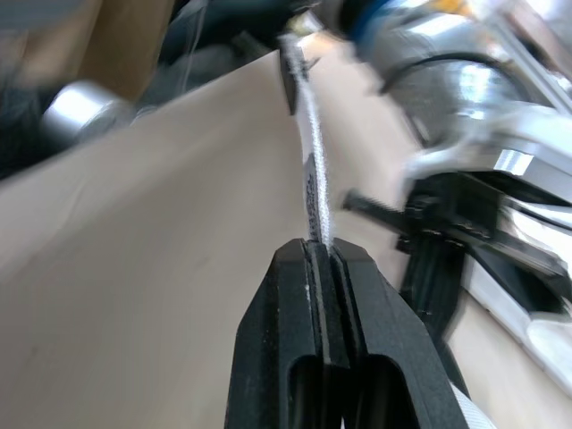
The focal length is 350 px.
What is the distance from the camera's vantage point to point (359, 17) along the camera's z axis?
0.842 feet

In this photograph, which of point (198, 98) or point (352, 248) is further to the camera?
point (198, 98)

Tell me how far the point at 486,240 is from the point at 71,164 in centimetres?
18.7

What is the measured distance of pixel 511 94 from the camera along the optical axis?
19.5 centimetres

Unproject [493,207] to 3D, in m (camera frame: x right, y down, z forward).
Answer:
(0.096, -0.004, 0.160)

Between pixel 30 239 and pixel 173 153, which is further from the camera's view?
pixel 173 153

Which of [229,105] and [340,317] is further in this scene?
[229,105]

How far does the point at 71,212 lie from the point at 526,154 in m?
0.176

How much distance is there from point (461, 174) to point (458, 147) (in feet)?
0.043

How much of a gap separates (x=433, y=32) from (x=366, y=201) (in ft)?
0.402

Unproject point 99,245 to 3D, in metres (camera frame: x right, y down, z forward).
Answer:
(-0.074, 0.011, 0.137)

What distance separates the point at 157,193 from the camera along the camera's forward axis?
0.168 meters

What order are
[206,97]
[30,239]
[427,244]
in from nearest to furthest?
[30,239] → [427,244] → [206,97]

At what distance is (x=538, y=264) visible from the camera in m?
0.158

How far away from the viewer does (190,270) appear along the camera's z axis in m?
0.154

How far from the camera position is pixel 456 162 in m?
0.159

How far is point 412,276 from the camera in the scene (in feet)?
0.571

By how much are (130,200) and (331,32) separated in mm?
224

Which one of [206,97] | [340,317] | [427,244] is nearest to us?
[340,317]

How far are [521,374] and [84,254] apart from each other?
327mm

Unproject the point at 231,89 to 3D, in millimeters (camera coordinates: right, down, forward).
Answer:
(-43, -97, 266)

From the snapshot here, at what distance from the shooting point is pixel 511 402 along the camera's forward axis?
0.816 feet

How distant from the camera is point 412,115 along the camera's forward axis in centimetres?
24.7
